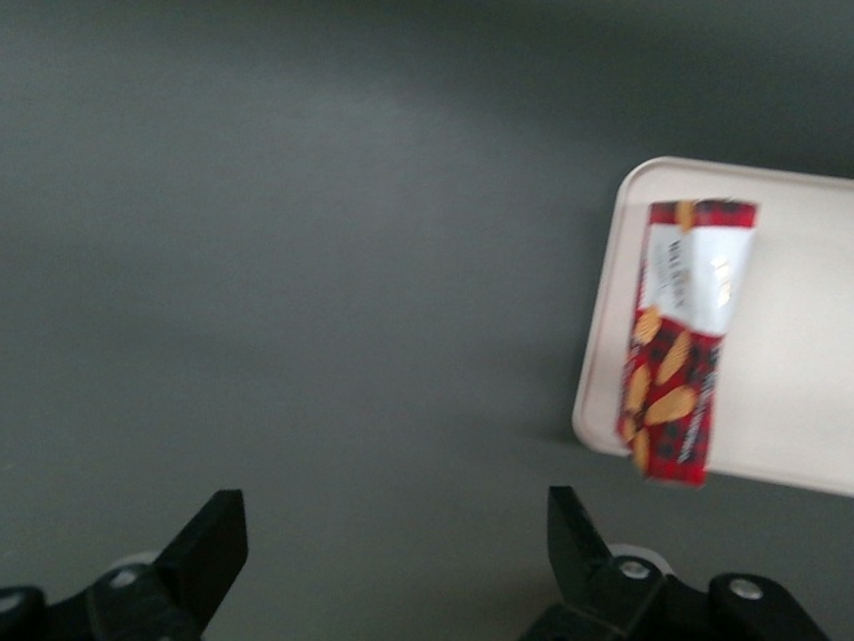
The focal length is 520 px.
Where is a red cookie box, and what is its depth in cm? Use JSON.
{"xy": [685, 338], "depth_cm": 36.5}
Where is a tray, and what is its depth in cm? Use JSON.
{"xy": [802, 387], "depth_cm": 45.6}
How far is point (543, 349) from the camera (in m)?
0.481
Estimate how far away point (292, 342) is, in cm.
51.2
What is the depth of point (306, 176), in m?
0.481
